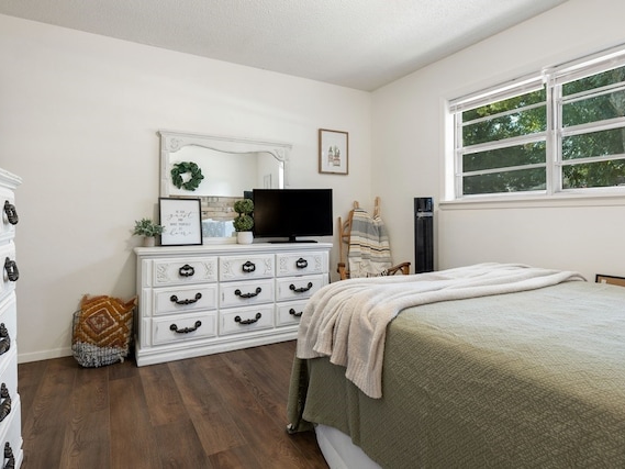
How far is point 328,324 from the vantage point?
56.1 inches

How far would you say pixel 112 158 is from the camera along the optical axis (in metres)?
2.95

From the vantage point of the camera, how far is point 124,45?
298cm

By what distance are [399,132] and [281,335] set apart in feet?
7.61

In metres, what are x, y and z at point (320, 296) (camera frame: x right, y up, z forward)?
(0.03, -0.27, 1.61)

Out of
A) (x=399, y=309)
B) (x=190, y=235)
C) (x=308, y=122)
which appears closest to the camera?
(x=399, y=309)

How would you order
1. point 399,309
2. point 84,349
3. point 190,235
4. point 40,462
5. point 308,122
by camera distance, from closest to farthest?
point 399,309, point 40,462, point 84,349, point 190,235, point 308,122

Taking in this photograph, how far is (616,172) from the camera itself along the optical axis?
7.88ft

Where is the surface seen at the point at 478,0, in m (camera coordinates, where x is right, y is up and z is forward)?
(1.09, 1.54, 2.46)

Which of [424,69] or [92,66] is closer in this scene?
[92,66]

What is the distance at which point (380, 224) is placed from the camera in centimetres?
394

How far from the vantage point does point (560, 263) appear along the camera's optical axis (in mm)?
2544

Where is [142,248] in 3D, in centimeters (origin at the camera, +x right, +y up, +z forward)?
(-126, -11, 272)

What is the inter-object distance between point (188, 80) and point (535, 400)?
3362mm

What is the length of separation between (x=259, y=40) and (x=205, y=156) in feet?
3.48

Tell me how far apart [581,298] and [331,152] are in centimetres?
281

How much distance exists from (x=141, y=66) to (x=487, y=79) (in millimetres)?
2814

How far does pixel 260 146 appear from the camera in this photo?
3543 mm

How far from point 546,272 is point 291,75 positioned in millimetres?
2878

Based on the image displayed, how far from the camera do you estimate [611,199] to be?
2293 millimetres

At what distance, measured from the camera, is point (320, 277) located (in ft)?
11.1

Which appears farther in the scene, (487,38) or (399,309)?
(487,38)

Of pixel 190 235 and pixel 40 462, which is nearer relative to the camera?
pixel 40 462
